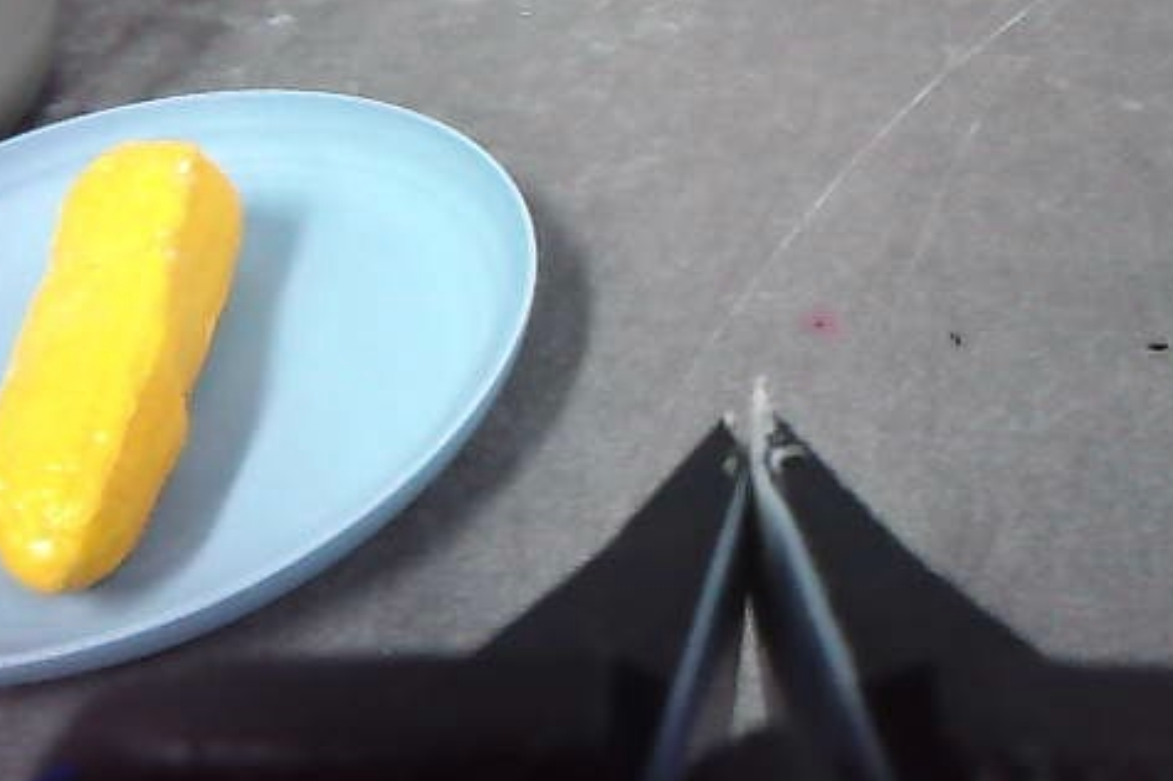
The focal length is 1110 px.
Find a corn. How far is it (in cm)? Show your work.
Pixel: (107, 352)
Opposite edges: (20, 333), (190, 394)
Size in the image = √((190 - 20)² + (394 - 333)²) = 181 px
Real size ≈ 3.9 cm
Depth = focal length × real size / size in the image = 1110 × 3.9 / 181 = 23.9 cm
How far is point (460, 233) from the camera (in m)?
0.321
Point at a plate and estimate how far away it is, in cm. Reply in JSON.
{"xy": [416, 282], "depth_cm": 31.0}
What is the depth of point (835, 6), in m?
0.441
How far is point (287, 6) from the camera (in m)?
0.450
